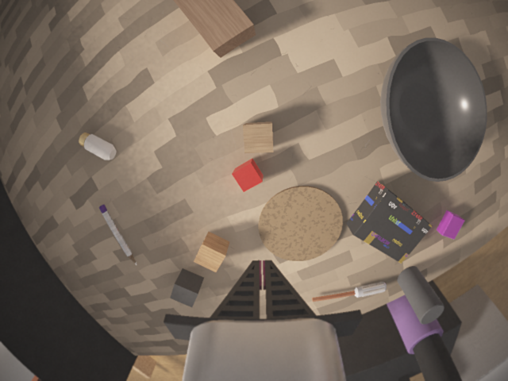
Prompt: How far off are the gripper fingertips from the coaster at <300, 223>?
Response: ~12 cm

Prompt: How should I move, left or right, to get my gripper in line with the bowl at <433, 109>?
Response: Right

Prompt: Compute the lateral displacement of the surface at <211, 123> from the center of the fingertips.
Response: 5 cm to the left

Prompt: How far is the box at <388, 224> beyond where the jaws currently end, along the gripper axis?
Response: ~7 cm

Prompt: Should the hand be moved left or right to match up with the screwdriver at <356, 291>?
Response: Right

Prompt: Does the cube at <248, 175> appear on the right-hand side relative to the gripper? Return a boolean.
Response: False

